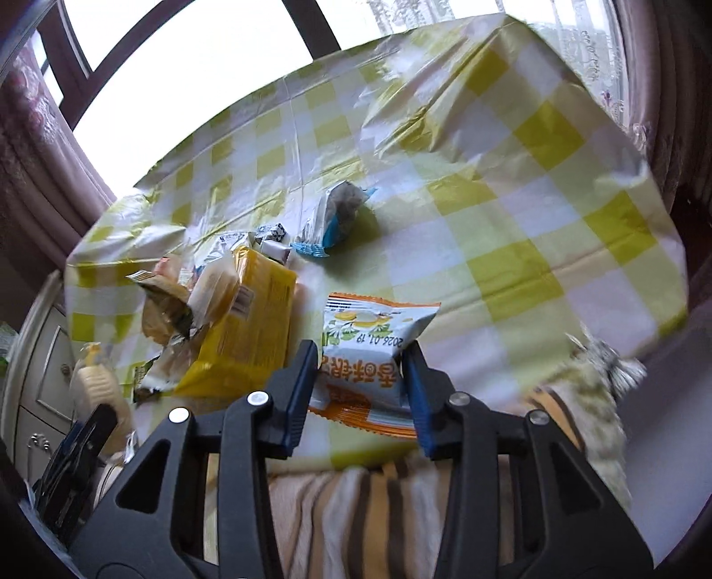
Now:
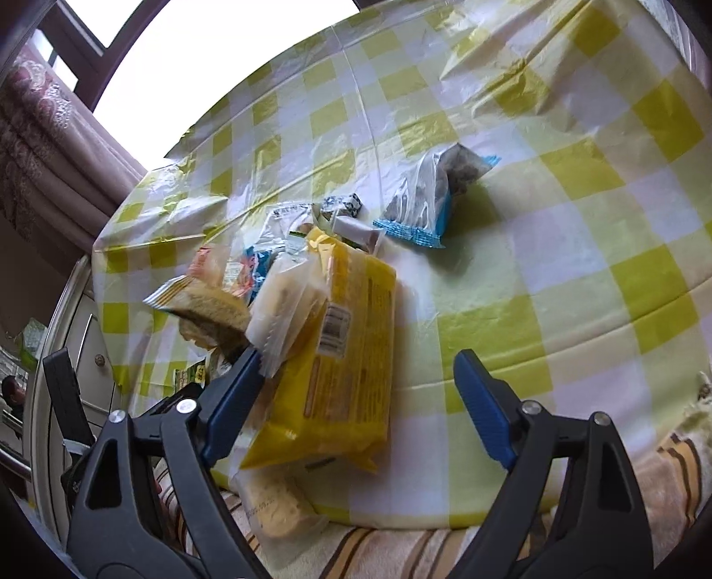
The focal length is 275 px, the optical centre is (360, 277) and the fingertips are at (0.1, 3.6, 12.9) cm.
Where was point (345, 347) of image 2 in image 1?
[248, 314]
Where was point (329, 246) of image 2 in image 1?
[245, 252]
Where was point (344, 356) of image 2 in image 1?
[247, 319]
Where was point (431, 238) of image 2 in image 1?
[321, 250]
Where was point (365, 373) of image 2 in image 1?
[262, 334]
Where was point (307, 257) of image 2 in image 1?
[228, 256]
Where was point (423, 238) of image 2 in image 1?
[317, 251]
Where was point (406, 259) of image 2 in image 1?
[309, 269]
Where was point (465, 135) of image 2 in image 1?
[371, 174]
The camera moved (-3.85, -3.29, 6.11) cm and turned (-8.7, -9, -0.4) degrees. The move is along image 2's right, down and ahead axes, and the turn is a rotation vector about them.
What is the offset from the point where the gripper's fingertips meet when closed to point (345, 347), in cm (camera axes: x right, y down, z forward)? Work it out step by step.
In image 1: (248, 314)
Lens distortion: small
Without the rotation = (248, 314) rotated by (8.7, 9, 0.4) degrees = (296, 271)
Disparity in y = 271 - 347 = -76 px
Pixels from centre = 271 - 277 = -6 px
Depth = (focal length * move down - pixels from centre * move ahead) / disparity = (275 * (-3.29) - (-6) * 6.11) / (-76) = (-904.75 - (-36.66)) / (-76) = -868.09 / (-76) = 11.4 cm
Right of the camera = (x - centre x) * depth / focal length = (345 - 360) * 11.4 / 275 = -0.6 cm
Down from the camera = (y - centre y) * depth / focal length = (347 - 277) * 11.4 / 275 = 2.9 cm
From the fingertips = (right, down, depth) - fingertips = (-0.6, 2.9, 11.4) - (0.1, 3.6, 12.9) = (-0.7, -0.7, -1.5) cm
Would the fingertips close on that exact spot? maybe
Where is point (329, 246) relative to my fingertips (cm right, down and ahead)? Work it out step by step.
In image 1: (245, 252)
Lens distortion: too large to triangulate
Estimated depth: about 13.2 cm
Right of the camera = (x - centre x) * depth / focal length = (329 - 360) * 13.2 / 275 = -1.5 cm
Down from the camera = (y - centre y) * depth / focal length = (246 - 277) * 13.2 / 275 = -1.5 cm
From the fingertips = (right, down, depth) - fingertips = (-1.5, -1.5, 13.2) - (0.1, 3.6, 12.9) = (-1.6, -5.1, 0.3) cm
Would the fingertips close on that exact spot? no
